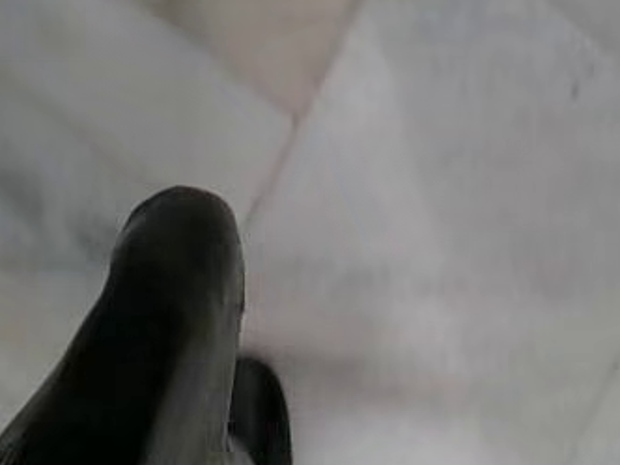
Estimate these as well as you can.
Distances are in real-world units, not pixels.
Q1. Quick check: how far is the point at (617, 430) from the point at (570, 122)? Roughly is fine. Answer in a sentence.
A1. The direct distance between the point at (617, 430) and the point at (570, 122) works out to 0.26 m.

Q2. From where this photo was taken, how far away is the point at (338, 464)? Roughly is fine. Answer in a sentence.
A2. From where the picture was taken, the point at (338, 464) is about 0.62 m away.

Q3. Find the distance between the point at (49, 239) and the camera. Roughly is fine. Answer in a sentence.
A3. The camera is separated from the point at (49, 239) by 0.62 m.

Q4. Can you tell if the point at (380, 103) is more than 0.79 m away from the camera?
A4. No

